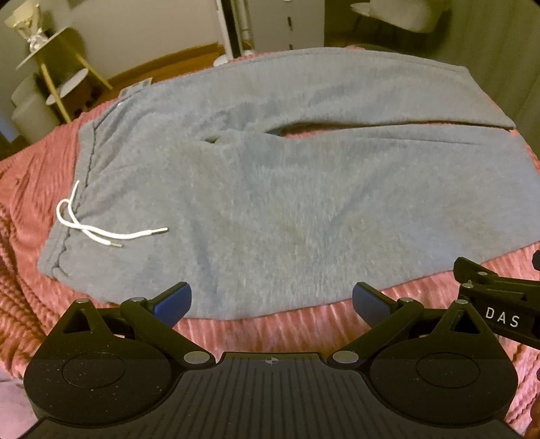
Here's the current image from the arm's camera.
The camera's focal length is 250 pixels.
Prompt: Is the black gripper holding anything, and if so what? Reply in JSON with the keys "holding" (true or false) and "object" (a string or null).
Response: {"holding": false, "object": null}

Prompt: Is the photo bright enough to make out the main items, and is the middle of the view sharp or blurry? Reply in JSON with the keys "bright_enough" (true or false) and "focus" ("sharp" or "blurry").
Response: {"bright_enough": true, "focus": "sharp"}

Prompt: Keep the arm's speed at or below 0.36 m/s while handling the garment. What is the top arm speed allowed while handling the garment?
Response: 0.36 m/s

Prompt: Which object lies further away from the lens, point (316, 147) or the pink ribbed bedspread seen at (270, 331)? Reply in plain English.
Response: Point (316, 147).

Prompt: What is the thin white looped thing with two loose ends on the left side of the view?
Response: A drawstring

